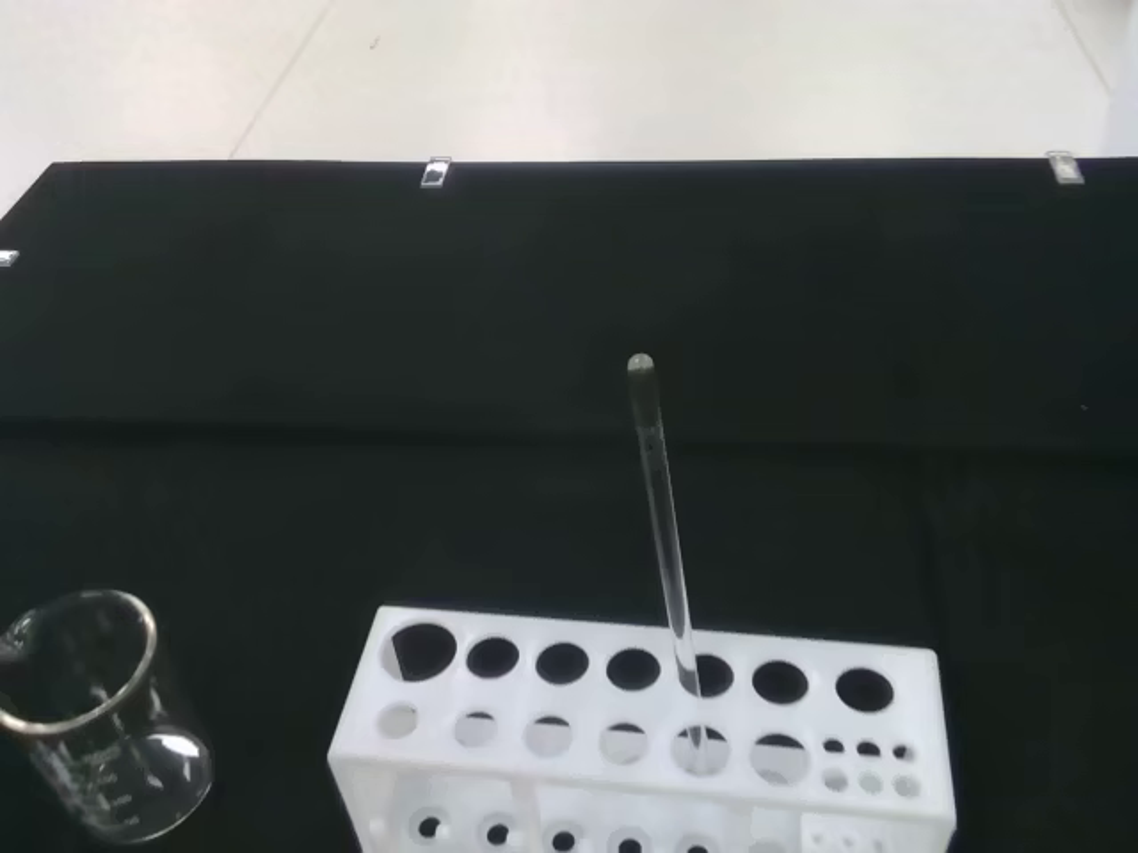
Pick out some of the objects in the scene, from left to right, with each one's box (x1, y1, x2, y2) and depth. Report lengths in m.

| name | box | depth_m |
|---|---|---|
| glass beaker | [0, 590, 213, 844] | 0.476 |
| white test tube rack | [329, 608, 955, 853] | 0.418 |
| tablecloth clip | [420, 156, 452, 188] | 0.909 |
| glass stirring rod | [628, 354, 706, 771] | 0.319 |
| tablecloth clip | [1047, 151, 1085, 185] | 0.847 |

